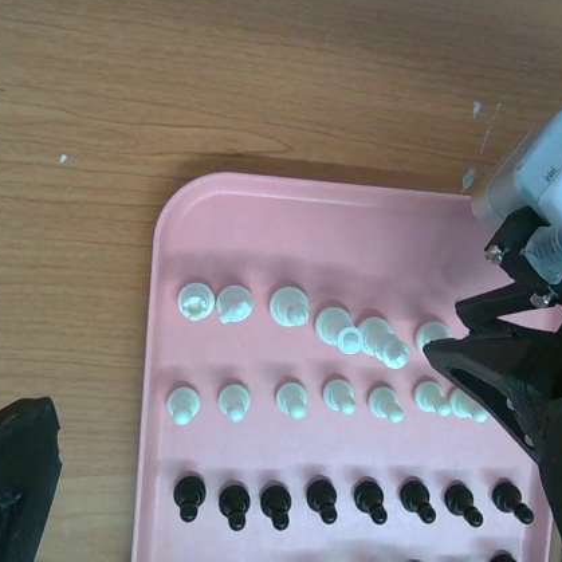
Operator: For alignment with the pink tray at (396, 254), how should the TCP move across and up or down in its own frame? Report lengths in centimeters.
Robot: It's 5.0 cm right and 4.9 cm down.
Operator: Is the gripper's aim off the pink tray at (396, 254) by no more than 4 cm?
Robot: No
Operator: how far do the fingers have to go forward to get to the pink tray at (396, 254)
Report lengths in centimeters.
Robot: 17.5 cm from the fingertips.
